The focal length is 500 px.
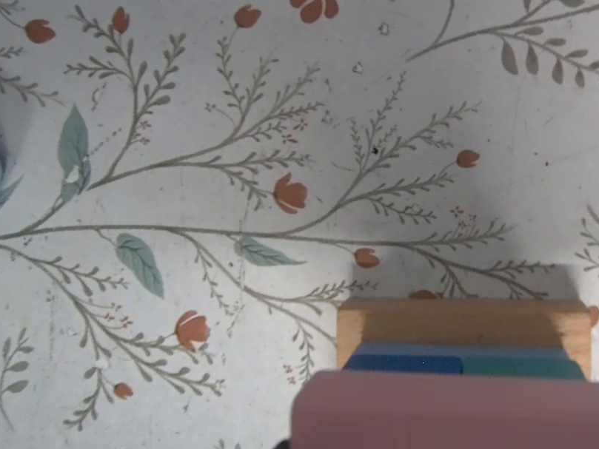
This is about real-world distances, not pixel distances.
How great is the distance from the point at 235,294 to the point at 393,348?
62mm

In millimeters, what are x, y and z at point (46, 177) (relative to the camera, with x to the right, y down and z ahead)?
(-78, -16, 199)

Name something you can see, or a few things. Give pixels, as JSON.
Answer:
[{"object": "teal block", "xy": [521, 362]}, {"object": "dark blue block", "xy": [401, 360]}]

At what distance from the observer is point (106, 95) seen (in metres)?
0.189

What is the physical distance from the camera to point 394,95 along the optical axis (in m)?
0.156

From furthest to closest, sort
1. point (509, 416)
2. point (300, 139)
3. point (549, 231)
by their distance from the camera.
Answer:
point (300, 139) > point (549, 231) > point (509, 416)

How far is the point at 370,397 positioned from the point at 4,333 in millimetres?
158

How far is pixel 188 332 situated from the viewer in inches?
7.35

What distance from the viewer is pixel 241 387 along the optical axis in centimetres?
18.2

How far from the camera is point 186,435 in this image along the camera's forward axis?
7.49 inches

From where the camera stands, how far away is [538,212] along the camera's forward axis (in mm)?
143

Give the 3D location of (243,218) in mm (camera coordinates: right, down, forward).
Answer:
(-16, -2, 177)

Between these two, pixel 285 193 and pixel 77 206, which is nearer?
pixel 285 193

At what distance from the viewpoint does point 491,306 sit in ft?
0.467

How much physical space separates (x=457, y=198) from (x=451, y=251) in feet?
0.053

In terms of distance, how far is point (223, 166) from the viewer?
17.8 cm

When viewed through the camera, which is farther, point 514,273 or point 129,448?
point 129,448

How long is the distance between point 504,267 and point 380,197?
1.77 inches
